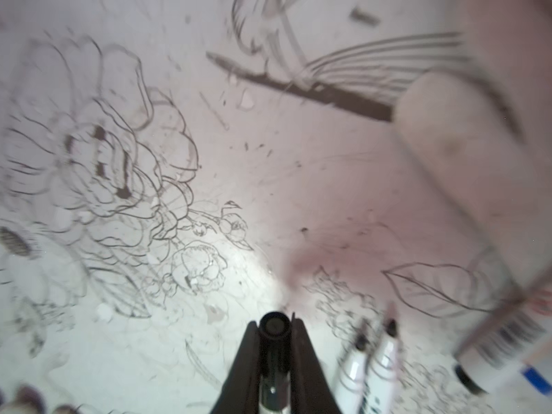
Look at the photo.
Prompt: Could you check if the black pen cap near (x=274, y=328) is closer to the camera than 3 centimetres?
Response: No.

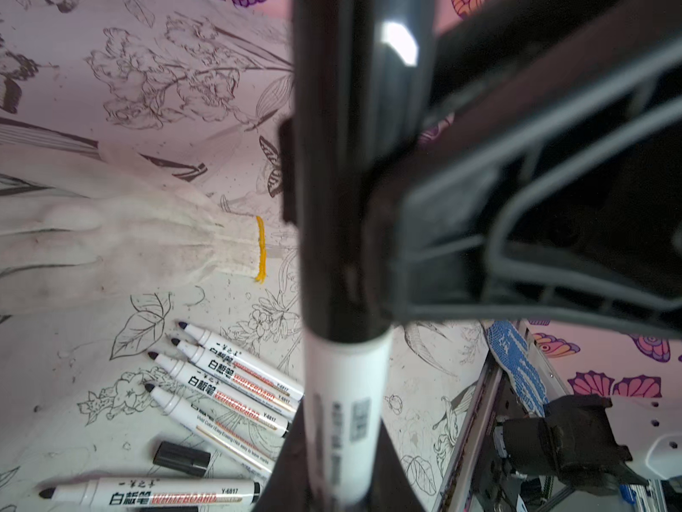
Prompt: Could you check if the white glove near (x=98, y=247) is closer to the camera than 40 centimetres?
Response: Yes.

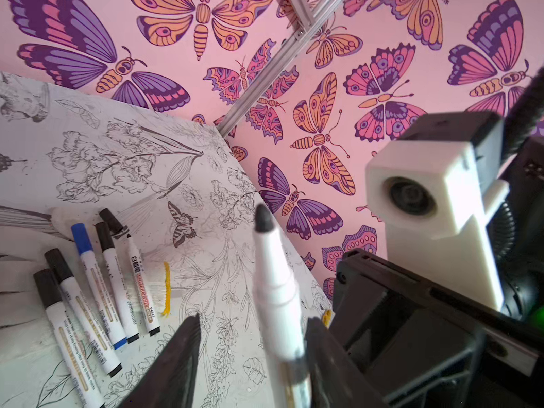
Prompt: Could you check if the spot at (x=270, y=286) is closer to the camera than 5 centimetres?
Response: No.

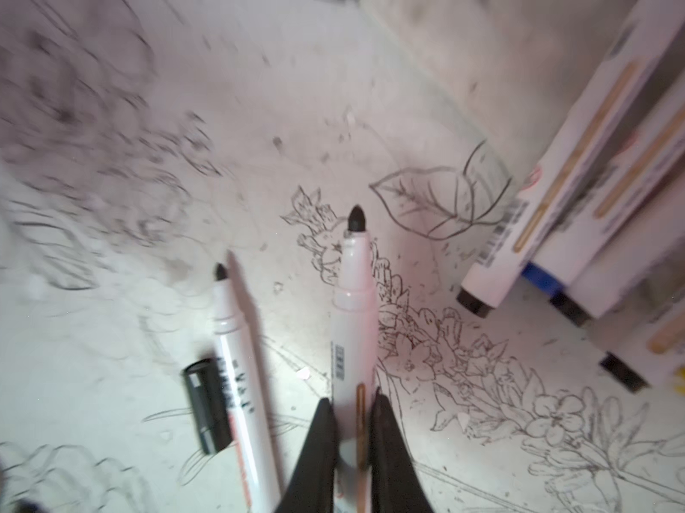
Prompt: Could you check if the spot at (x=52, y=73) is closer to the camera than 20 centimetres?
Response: Yes.

